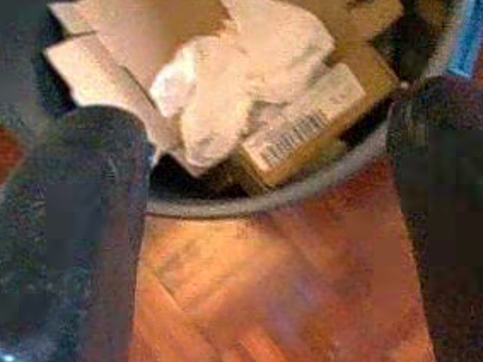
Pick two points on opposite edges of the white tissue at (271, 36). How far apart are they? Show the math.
Real span: about 6.1 cm
Opposite edges: (241, 46), (320, 22)
Apparent span = sqrt((320 - 241)^2 + (46 - 22)^2) = 83 px
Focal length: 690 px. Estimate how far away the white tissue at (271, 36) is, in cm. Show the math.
Distance from the camera = focal length * real span / apparent span = 690 * 6.1 / 83 = 50.7 cm
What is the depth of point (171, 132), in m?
0.519
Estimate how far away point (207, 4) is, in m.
0.523
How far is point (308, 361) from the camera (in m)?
0.642
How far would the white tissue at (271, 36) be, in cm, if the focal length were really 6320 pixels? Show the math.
Distance from the camera = focal length * real span / apparent span = 6320 * 6.1 / 83 = 464.5 cm
